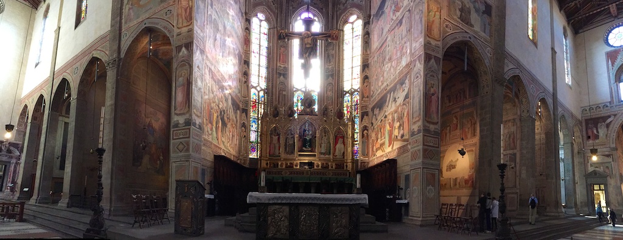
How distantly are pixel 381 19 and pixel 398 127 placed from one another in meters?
7.78

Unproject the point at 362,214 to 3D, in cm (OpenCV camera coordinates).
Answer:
(162, 298, 1391)

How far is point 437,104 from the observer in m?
17.4

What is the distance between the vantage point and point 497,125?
64.8 feet

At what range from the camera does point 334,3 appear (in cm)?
3053

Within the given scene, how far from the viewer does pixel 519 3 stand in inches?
922

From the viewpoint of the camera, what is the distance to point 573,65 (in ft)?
102

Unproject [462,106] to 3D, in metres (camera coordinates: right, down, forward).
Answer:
(7.79, -0.71, 22.78)

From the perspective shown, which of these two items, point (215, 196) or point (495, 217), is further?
point (215, 196)

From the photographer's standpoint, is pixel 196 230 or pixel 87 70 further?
pixel 87 70

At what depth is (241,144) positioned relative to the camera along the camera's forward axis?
2661 centimetres

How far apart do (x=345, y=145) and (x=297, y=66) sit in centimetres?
702

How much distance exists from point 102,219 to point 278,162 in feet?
49.5

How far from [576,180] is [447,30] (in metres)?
18.2

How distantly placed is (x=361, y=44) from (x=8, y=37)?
22552 mm

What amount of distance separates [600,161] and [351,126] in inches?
664

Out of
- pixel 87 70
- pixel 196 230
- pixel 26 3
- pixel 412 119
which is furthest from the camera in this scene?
pixel 26 3

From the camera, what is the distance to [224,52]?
71.9ft

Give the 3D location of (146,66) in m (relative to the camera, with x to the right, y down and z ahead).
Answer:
(-8.23, -2.68, 22.03)

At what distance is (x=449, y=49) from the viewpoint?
20188mm

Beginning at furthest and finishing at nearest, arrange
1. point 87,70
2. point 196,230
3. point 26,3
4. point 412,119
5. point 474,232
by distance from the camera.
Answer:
point 26,3
point 87,70
point 412,119
point 474,232
point 196,230

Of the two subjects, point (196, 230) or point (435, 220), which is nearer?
point (196, 230)

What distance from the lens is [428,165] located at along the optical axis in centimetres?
1656
